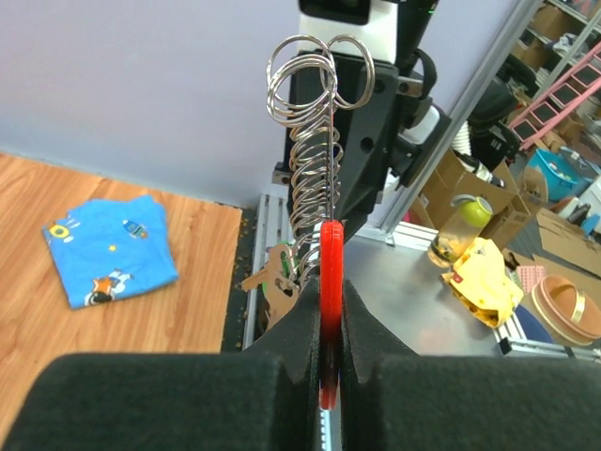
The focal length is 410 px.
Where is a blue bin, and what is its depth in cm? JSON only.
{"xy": [560, 183], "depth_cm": 304.4}
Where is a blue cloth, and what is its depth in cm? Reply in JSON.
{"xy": [106, 241], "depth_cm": 62.8}
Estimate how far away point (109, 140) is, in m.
0.756
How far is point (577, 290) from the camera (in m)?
1.230
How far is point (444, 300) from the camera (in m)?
0.840
